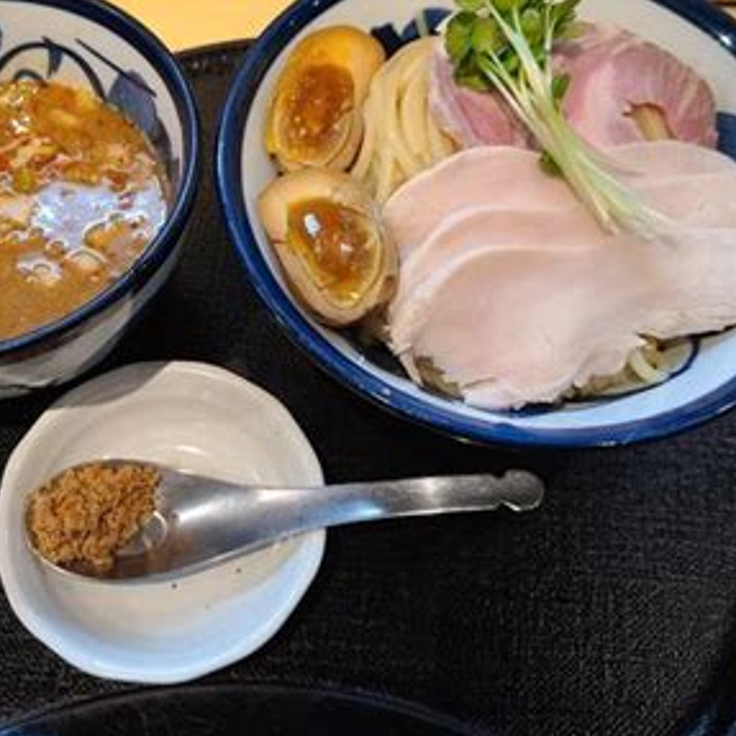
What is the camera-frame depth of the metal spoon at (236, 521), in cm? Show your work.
Edge pixels: (24, 508), (539, 505)
Actual size across the line of sight ≈ 16.4 cm
Apparent size = √((539 - 24)² + (508 - 505)²) = 515 px
Focal length ≈ 890 px
Depth = focal length × actual size / apparent size = 890 × 16.4 / 515 = 28.3 cm
